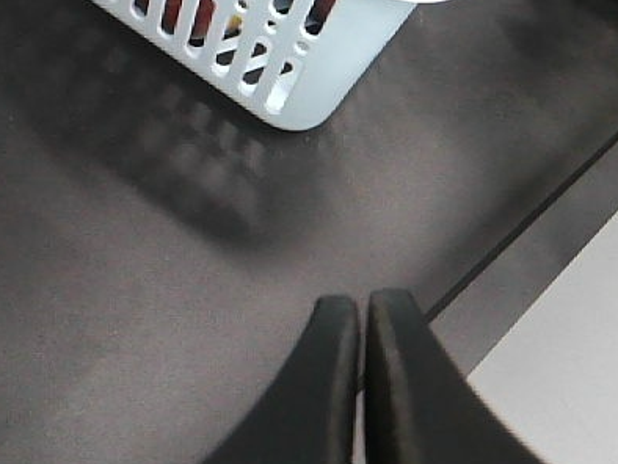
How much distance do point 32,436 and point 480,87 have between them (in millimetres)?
320

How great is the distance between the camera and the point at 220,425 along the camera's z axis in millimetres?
329

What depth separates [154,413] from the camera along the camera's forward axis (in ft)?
1.056

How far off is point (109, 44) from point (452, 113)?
0.657ft

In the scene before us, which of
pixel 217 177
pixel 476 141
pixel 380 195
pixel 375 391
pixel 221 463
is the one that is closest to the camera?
pixel 221 463

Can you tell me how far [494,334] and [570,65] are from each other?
27.9 centimetres

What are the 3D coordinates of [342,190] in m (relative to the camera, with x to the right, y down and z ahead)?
(0.018, -0.022, 0.405)

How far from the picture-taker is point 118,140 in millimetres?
374

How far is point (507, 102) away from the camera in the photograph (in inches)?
18.91

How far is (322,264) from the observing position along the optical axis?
0.381 metres

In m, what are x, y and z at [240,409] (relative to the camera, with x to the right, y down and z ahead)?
(-0.027, 0.073, 0.335)

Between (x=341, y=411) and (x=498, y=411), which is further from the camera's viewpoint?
(x=498, y=411)

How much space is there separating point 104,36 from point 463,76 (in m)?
0.218

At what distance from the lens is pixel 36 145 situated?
358mm

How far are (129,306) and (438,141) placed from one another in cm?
20.2

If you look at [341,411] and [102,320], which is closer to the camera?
[341,411]

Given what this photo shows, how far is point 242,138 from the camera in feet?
1.309

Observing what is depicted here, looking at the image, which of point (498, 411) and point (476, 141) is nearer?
point (498, 411)

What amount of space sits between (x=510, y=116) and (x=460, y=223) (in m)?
0.097

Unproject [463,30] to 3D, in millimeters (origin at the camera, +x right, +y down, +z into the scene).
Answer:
(103, -134, 500)

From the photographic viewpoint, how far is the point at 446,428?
0.264ft

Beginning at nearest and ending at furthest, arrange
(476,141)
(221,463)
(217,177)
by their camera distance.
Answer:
(221,463) < (217,177) < (476,141)

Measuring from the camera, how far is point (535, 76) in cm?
50.3
